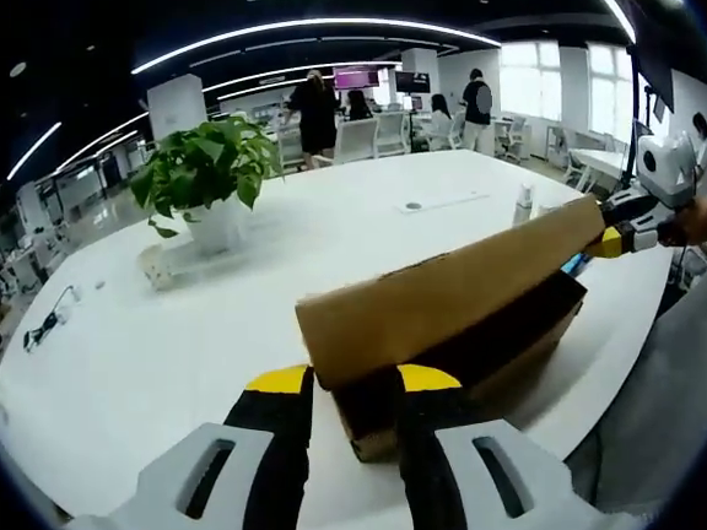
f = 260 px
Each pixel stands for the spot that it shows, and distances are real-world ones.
Distance, pixel (447,442) to pixel (324,450)? Answer: 8.1 inches
What's nearer the camera in this picture, pixel (546,418) or pixel (557,215)? Answer: Pixel (557,215)
Find the distance between pixel (160,406) and the camera. Answer: 9.1 inches
Looking at this photo, is pixel (447,442) or pixel (460,77) farther from where the picture was taken? Answer: Pixel (460,77)
What is the depth value of pixel (498,250)? Answer: 4.9 inches
How far off is pixel (324,450) from whoever took this picture? Answer: 8.0 inches
